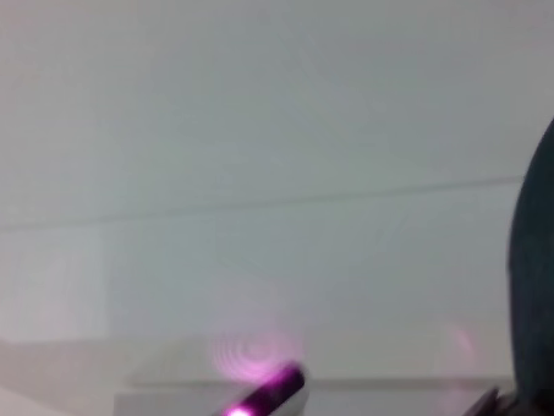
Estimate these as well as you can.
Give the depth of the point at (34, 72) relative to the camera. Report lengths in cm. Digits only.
52.3
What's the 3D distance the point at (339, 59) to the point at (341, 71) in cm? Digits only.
1.1
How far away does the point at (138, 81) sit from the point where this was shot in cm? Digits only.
53.0
